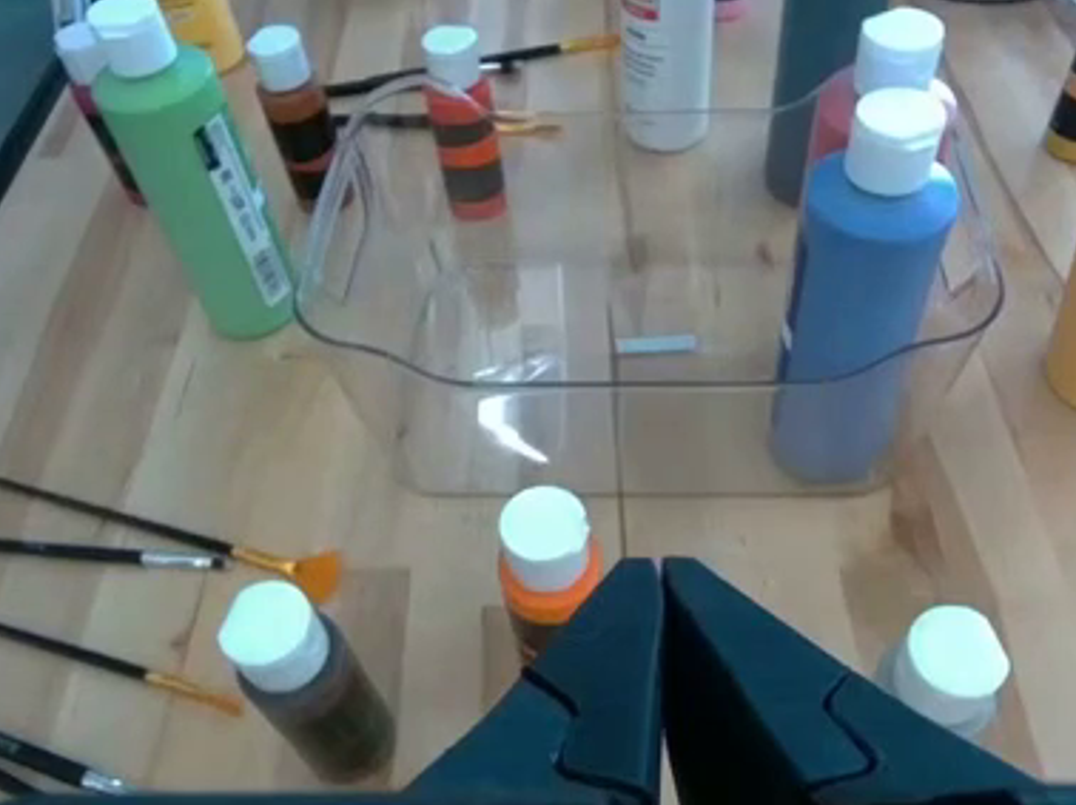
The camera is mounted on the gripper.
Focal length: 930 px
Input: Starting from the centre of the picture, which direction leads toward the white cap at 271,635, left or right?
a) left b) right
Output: a)
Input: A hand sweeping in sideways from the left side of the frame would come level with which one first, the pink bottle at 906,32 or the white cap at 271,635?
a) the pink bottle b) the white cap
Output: b)
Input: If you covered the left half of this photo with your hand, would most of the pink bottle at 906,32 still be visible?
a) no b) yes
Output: b)
